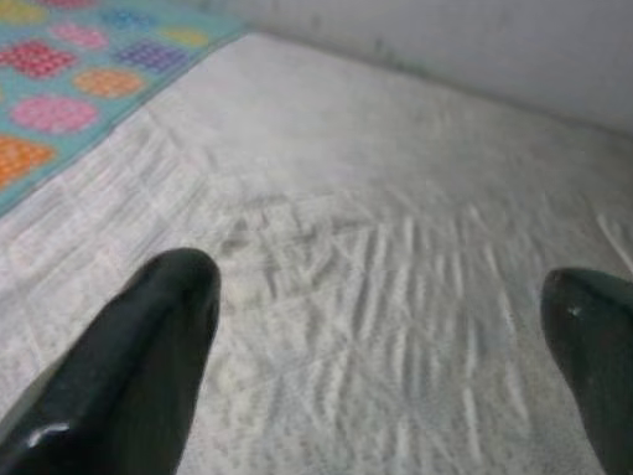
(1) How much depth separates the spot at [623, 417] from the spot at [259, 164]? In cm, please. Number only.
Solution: 78.4
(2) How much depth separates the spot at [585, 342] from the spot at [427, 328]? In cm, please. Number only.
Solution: 53.7
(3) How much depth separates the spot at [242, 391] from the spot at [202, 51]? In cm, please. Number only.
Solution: 69.5
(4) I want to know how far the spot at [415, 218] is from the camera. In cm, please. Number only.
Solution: 81.7
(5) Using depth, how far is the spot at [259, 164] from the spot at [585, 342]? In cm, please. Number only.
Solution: 79.8
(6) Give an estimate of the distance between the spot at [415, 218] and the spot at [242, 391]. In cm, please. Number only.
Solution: 43.5
